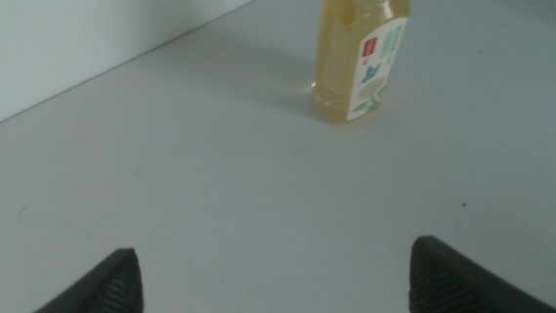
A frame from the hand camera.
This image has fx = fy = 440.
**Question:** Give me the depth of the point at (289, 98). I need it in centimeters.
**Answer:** Maybe 48.1 cm.

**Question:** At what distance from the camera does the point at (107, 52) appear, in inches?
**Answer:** I'd estimate 19.1 in.

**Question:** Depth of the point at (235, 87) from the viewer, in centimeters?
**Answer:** It's 49.3 cm away.

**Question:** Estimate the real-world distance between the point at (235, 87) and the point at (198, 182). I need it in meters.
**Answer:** Around 0.123 m.

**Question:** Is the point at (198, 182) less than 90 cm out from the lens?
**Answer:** Yep

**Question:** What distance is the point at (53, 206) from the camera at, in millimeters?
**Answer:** 424 mm from the camera.

